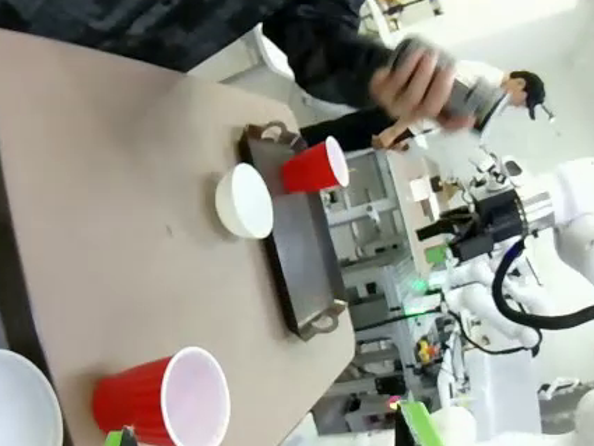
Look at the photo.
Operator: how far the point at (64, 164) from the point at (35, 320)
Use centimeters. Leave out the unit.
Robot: 18.4
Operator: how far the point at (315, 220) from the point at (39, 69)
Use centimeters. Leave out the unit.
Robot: 71.1
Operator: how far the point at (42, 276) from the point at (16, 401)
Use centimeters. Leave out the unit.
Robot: 13.0
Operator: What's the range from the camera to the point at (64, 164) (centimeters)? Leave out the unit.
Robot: 48.7
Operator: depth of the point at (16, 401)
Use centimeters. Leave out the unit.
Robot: 33.5
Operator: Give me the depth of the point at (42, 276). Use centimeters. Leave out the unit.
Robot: 42.6
